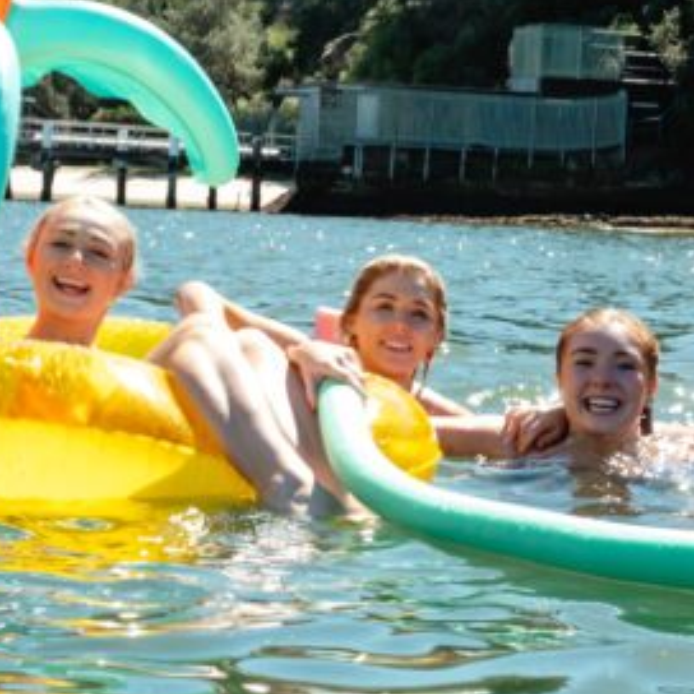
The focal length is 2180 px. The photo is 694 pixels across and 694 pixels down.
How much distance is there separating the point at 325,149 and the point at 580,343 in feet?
145

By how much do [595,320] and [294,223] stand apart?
36.1 metres

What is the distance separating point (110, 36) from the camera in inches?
294

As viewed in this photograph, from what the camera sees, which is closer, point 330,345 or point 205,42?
point 330,345

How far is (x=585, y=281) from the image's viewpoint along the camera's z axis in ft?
73.4

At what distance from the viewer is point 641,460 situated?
695 cm

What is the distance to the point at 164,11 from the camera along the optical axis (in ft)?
232

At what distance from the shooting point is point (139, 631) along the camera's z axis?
442 cm

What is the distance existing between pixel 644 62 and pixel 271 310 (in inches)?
1295

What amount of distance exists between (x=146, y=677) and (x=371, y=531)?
75.1 inches

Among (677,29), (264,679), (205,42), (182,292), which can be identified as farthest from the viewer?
(205,42)

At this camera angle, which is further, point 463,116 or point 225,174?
point 463,116

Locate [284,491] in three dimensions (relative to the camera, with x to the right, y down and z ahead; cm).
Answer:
(-17, 40, 598)

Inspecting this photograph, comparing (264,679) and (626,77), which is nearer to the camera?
(264,679)

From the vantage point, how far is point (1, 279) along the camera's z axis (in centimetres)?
1923

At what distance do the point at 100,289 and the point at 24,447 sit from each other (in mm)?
758

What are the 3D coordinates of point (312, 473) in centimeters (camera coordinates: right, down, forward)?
(-10, 35, 605)

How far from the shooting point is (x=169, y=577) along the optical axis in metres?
5.06

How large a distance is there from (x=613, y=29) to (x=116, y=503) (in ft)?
143

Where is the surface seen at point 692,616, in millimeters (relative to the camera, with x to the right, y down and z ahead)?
(767, 597, 4820)

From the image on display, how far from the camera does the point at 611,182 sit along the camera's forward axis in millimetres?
46373

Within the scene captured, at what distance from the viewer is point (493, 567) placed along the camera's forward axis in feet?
17.7

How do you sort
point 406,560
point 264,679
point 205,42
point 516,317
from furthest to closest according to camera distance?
point 205,42 → point 516,317 → point 406,560 → point 264,679
